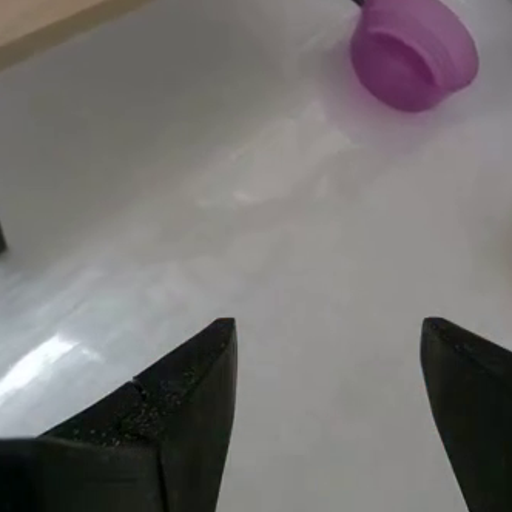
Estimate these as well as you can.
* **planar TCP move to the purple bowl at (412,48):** right: 11 centimetres / up: 8 centimetres
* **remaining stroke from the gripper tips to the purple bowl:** 41 centimetres
